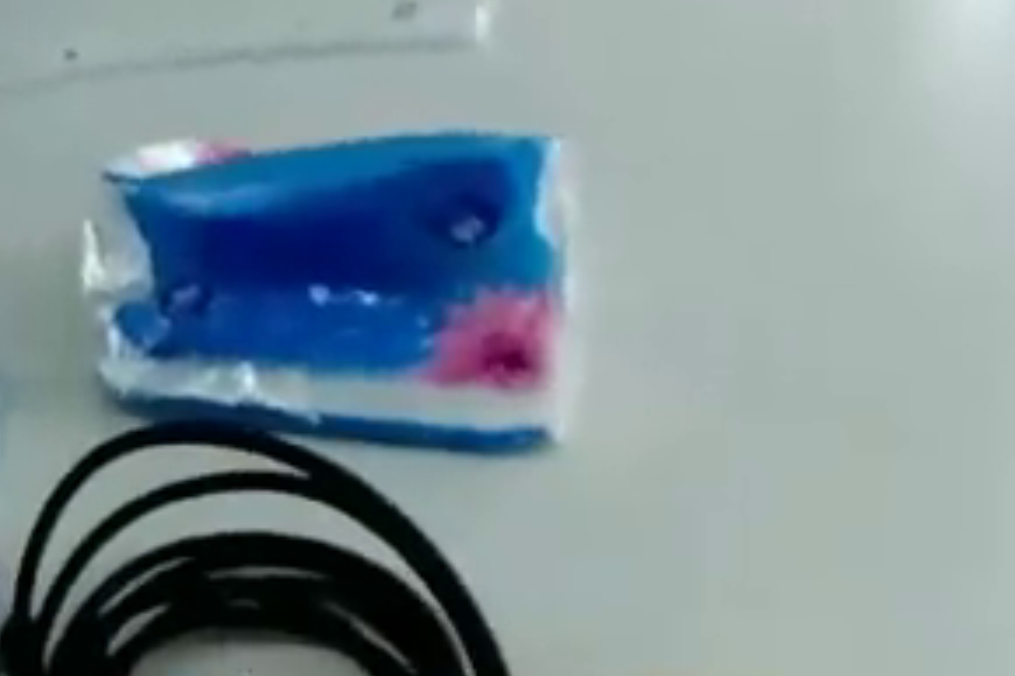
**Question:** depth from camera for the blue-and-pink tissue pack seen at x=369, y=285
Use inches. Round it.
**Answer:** Roughly 8 inches.

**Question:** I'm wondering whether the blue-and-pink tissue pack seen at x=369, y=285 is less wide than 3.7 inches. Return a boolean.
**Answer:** True

